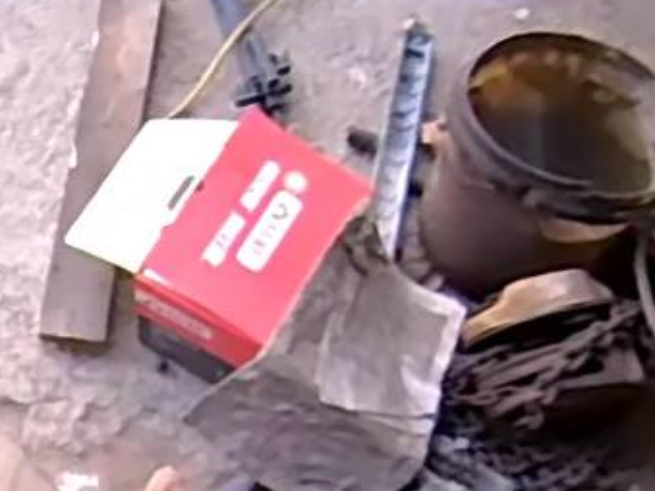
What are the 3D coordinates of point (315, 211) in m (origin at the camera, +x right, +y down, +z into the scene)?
(-0.015, -0.038, 1.315)

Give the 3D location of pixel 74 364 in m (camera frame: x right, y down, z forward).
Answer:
(-0.319, 0.152, 1.416)

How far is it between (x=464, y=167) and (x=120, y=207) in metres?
0.40

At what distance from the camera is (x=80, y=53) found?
5.158 ft

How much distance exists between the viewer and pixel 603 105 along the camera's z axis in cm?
147.1

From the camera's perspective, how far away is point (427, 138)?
1588 mm

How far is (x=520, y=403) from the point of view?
4.456 ft

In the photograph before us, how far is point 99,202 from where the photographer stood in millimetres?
1389

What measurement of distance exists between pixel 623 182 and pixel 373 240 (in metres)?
0.34

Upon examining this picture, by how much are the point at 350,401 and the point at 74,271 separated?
36.9cm

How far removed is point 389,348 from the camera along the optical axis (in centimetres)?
140.5

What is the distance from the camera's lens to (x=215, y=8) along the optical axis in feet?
5.31

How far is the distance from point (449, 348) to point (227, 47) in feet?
1.69

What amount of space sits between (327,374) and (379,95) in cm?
47.1

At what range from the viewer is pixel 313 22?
1.66 metres

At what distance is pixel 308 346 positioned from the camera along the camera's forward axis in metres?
1.29

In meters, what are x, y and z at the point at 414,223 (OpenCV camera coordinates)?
(0.108, -0.029, 1.537)

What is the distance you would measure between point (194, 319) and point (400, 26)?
60.0 centimetres
